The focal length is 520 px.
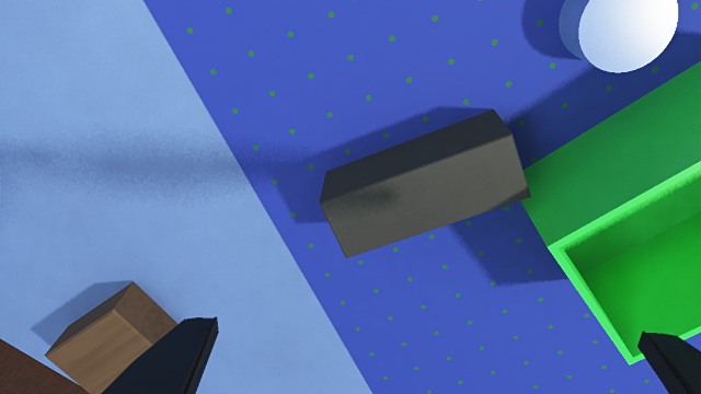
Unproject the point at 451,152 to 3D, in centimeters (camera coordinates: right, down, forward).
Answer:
(4.0, -1.7, 20.5)

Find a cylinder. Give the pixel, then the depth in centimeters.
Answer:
[618, 31], 19.1 centimeters

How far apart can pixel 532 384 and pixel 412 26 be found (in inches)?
8.20

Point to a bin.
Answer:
[643, 240]

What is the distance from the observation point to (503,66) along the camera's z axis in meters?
0.221

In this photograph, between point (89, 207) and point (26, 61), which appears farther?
point (89, 207)

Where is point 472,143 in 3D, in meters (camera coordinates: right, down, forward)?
(0.048, -0.021, 0.204)

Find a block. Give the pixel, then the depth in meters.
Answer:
(424, 184), 0.208 meters

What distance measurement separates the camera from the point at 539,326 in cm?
27.8

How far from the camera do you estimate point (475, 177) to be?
206 millimetres

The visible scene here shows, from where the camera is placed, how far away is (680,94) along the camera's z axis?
0.680ft

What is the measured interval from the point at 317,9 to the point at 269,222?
10.4 centimetres

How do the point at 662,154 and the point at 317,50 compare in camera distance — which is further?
the point at 317,50

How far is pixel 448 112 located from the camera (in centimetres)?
23.1

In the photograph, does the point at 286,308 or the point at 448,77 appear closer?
the point at 448,77

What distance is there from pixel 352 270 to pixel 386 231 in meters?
0.058

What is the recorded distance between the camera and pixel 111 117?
0.240m

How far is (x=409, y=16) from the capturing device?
0.214 m

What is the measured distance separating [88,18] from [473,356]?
0.252 meters

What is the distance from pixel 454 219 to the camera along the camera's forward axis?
0.214m
